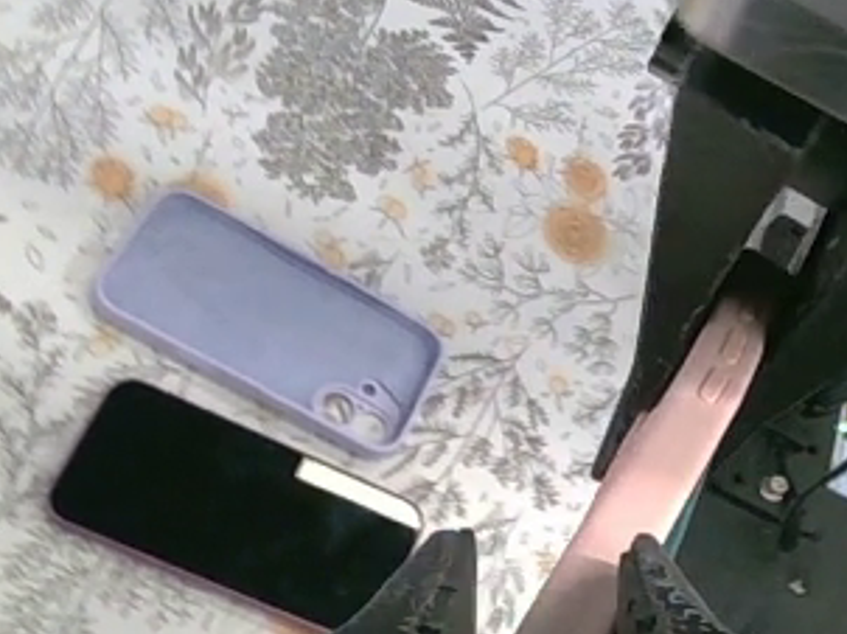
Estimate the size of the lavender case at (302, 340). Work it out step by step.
Physical span: about 15.0 cm
Endpoints: (127, 244), (419, 405)
Span in the image = sqrt((419 - 127)^2 + (405 - 244)^2) = 333 px
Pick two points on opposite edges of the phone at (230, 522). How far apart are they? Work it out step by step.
Physical span: about 6.7 cm
Endpoints: (206, 580), (266, 438)
Span in the image = sqrt((266 - 206)^2 + (580 - 438)^2) = 154 px
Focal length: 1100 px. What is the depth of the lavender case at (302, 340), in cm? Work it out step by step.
Depth = focal length * physical span / span in the image = 1100 * 15.0 / 333 = 49.5 cm
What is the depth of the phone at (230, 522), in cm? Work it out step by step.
Depth = focal length * physical span / span in the image = 1100 * 6.7 / 154 = 47.9 cm
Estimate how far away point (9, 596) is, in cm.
41.8
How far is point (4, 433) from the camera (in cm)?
44.1
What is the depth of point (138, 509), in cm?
44.3
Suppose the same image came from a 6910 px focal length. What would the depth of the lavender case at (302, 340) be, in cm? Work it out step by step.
Depth = focal length * physical span / span in the image = 6910 * 15.0 / 333 = 311.3 cm
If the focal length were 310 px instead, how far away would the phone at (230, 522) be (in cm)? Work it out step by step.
Depth = focal length * physical span / span in the image = 310 * 6.7 / 154 = 13.5 cm
